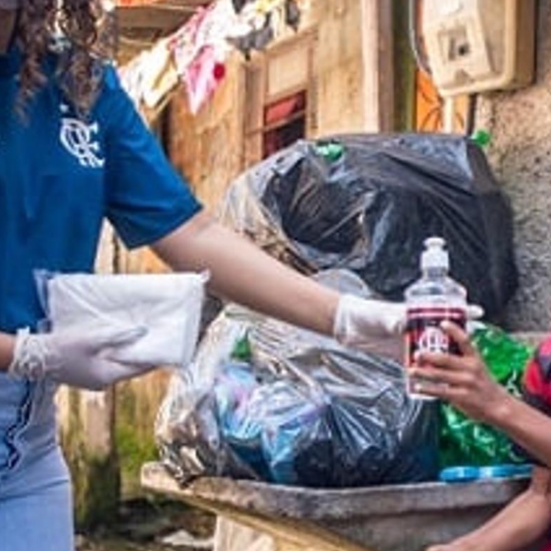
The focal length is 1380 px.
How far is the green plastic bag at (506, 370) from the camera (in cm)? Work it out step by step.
Opposite edges: (490, 325), (481, 466)
Physical size ≈ 32.3 cm
Apparent size = √((490 - 481)² + (466 - 325)²) = 141 px
Distance = focal length · physical size / apparent size = 1380 · 32.3 / 141 = 316.1 cm
